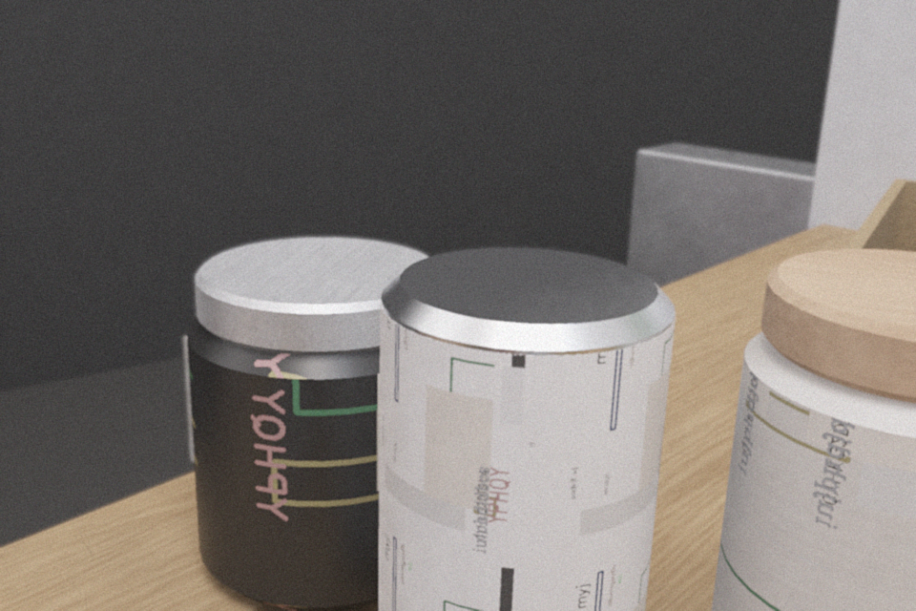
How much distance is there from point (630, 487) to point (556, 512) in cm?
1.8

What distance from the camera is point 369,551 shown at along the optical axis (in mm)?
302

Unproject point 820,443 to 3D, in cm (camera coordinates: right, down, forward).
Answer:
(7.3, 2.8, 20.4)

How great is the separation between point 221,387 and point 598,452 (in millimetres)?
126

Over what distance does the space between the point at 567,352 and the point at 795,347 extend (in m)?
0.05

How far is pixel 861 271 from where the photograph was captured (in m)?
0.23

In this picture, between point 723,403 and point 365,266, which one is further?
point 723,403

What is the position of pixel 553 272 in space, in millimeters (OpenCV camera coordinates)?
(22, -8, 236)

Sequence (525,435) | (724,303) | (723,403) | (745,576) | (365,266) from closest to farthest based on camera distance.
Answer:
(525,435), (745,576), (365,266), (723,403), (724,303)

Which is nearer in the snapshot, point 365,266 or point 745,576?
point 745,576

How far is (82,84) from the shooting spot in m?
2.22

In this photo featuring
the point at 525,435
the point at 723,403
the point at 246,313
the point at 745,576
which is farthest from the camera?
the point at 723,403

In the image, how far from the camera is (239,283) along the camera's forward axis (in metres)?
0.29

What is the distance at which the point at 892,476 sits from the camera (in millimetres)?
197

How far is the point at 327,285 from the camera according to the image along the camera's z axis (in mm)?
295

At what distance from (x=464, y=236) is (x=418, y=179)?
0.24 meters

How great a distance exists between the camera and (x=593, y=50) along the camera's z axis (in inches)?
119.09

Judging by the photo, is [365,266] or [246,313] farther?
[365,266]

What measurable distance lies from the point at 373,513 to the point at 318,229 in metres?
2.40

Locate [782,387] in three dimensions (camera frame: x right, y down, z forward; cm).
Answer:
(6.8, 1.7, 21.2)

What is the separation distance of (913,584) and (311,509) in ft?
0.53

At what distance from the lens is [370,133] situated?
8.746 ft

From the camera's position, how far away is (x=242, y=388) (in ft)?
0.94
